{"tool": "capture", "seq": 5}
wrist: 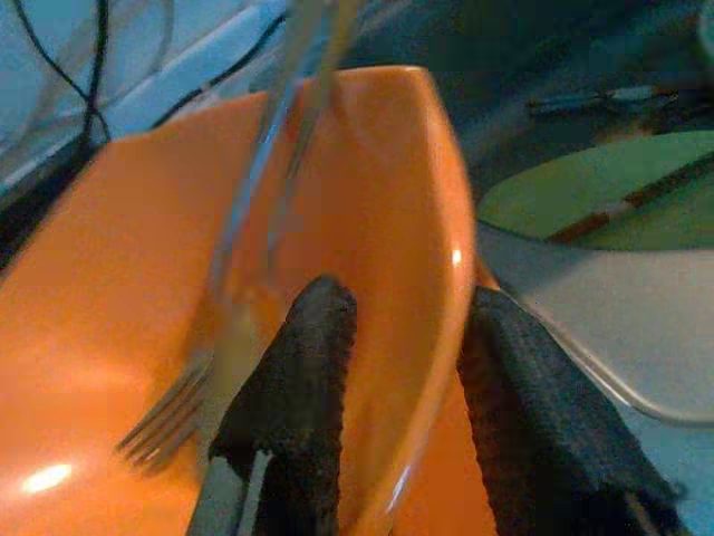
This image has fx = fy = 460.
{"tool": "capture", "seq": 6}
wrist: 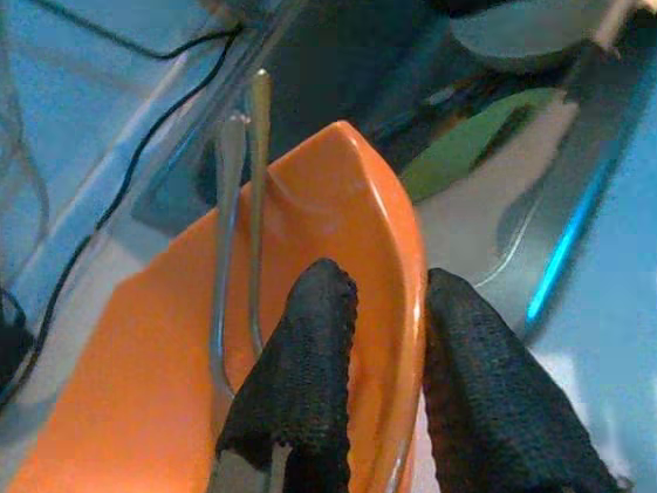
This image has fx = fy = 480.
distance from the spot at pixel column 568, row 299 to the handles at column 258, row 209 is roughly 11 centimeters
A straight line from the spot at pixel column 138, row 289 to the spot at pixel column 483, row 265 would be 16 centimeters long.
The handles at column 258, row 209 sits 17 centimeters from the camera.
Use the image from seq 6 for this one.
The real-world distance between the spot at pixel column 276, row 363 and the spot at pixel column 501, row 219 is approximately 14 centimeters.
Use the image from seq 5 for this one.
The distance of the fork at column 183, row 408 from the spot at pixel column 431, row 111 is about 16 centimeters.
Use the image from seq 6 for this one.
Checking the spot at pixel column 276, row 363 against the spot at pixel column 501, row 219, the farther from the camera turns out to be the spot at pixel column 501, row 219.
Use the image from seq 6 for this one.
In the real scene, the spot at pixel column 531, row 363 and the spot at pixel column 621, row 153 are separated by 13 centimeters, point to point.
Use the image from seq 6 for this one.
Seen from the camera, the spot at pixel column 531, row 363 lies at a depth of 7 centimeters.
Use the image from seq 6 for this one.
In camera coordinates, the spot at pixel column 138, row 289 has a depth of 23 centimeters.
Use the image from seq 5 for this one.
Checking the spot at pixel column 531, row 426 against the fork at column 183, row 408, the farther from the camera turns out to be the fork at column 183, row 408.
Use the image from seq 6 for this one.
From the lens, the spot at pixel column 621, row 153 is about 17 centimeters away.
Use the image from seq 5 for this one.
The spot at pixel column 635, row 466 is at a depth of 6 centimeters.
